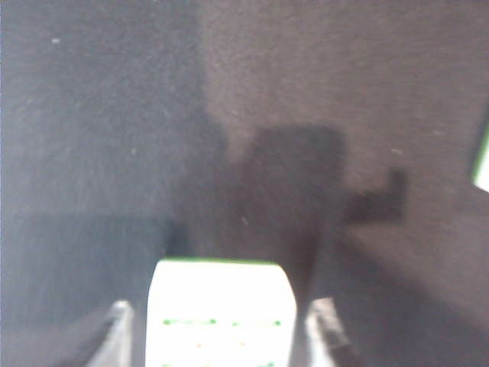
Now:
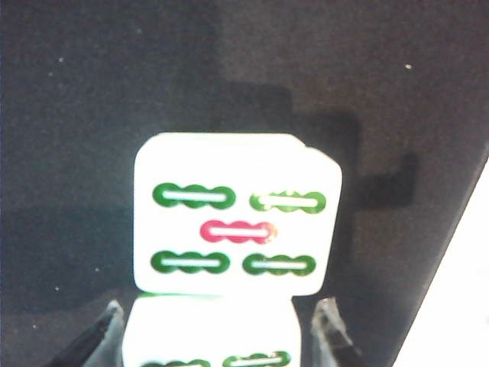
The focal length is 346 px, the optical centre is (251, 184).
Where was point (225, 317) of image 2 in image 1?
out of view
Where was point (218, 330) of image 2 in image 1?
out of view
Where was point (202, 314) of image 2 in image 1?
out of view
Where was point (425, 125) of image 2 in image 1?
out of view
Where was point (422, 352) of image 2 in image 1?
out of view
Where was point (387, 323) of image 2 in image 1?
out of view
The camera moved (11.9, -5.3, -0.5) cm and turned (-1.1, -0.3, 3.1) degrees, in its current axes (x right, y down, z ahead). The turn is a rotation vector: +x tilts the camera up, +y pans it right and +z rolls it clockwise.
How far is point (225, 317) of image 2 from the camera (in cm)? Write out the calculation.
In image 1: out of view, so can't triangulate
Depth by eye ~ 9.0 cm
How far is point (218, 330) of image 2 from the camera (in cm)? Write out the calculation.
In image 1: out of view, so can't triangulate
Depth by eye ~ 8.9 cm
